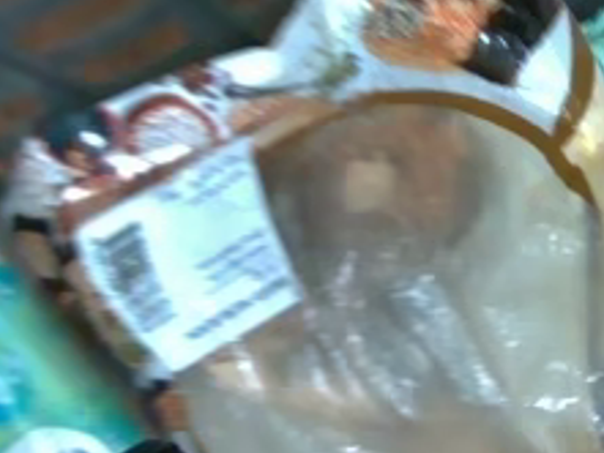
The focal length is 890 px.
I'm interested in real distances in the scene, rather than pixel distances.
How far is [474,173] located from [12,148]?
11.1cm

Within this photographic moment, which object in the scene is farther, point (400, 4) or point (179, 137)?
point (179, 137)

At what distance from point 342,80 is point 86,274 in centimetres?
7.5

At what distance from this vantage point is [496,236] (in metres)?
0.18

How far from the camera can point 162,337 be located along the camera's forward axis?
20.9cm

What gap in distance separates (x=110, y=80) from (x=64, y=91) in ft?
0.03

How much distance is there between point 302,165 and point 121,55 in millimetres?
46

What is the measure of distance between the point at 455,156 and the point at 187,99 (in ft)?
0.20

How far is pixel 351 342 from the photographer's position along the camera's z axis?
0.19 meters

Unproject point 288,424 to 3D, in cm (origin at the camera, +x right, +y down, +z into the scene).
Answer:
(-0.2, 4.2, 19.6)

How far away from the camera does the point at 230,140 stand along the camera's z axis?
0.20 metres

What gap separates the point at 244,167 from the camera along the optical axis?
20.0 centimetres

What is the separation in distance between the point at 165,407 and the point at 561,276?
0.10 m

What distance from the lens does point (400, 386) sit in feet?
0.62

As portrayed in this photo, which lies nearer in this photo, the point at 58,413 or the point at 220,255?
the point at 220,255

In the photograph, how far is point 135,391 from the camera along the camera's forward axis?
0.763 feet

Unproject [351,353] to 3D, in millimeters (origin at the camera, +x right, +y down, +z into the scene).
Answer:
(11, 27, 192)

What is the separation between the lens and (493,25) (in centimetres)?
18.1

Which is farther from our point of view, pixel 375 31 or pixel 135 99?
pixel 135 99

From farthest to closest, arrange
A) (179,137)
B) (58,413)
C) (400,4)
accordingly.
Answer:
(58,413)
(179,137)
(400,4)

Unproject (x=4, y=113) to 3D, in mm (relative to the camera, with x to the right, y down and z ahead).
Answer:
(-62, -25, 211)

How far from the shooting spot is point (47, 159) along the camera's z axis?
222mm

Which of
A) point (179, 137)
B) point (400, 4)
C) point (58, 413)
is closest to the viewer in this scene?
point (400, 4)
